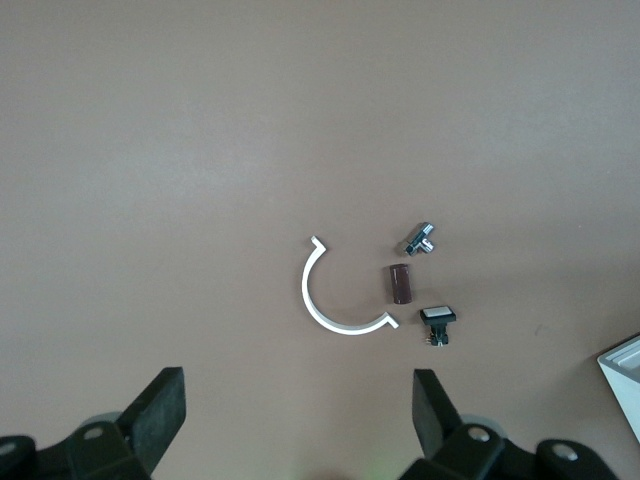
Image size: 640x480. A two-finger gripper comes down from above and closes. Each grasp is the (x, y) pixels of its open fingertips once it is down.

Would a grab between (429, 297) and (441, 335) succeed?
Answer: No

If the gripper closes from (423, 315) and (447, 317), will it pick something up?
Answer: No

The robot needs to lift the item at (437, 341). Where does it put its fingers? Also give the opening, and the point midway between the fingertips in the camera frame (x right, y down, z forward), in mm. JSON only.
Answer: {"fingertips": [[413, 323], [457, 318]], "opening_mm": 73, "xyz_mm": [187, 128, 644]}

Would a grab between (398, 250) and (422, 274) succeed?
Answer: No

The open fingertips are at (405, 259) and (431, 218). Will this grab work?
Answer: Yes

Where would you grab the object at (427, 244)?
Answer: [[408, 230], [434, 252]]

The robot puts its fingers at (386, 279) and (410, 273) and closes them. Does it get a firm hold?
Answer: Yes

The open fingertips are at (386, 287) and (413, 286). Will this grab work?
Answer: Yes

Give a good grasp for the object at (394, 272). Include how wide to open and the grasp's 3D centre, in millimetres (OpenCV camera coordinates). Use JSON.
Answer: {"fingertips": [[385, 285], [413, 280]], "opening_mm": 47, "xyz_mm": [125, 64, 637]}

